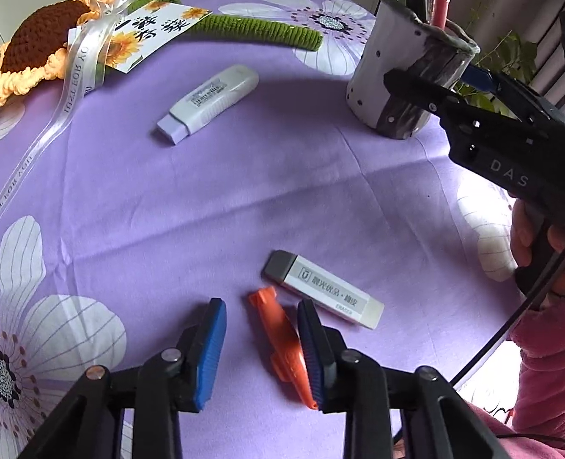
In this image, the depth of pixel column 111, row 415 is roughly 4.8 centimeters.
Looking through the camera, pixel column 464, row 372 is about 12.4 centimeters away.
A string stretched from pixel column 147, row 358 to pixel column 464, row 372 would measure 19.8 centimeters.
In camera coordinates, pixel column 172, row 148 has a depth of 15.0 centimeters.
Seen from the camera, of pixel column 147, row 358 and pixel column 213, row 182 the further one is pixel column 213, row 182.
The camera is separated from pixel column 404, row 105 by 14.8 centimeters.
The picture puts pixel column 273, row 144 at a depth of 15.9 centimeters.
